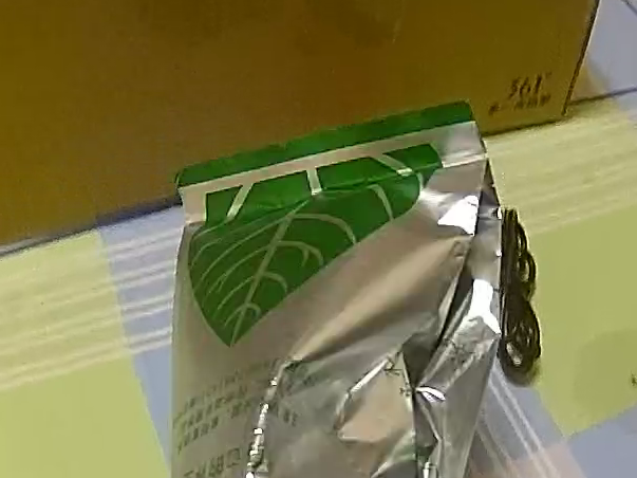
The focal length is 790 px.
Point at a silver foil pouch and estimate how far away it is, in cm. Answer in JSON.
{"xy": [338, 263], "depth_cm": 14.0}
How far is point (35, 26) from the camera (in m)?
0.266
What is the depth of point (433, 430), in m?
0.129
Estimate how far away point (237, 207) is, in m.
0.155
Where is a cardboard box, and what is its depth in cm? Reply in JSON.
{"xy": [10, 110], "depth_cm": 29.3}
